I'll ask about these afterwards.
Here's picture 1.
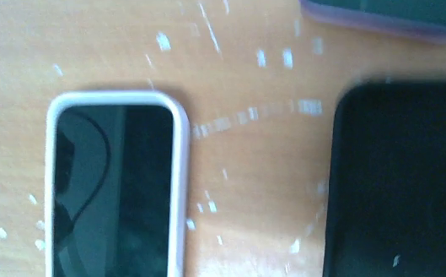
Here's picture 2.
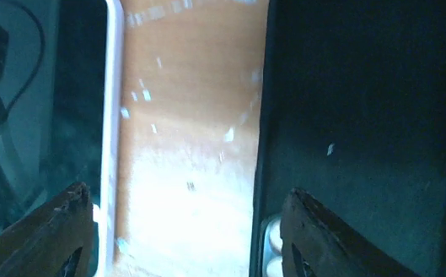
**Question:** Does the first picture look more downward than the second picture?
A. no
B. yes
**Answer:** A

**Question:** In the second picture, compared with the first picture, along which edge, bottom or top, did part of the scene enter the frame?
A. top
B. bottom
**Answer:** B

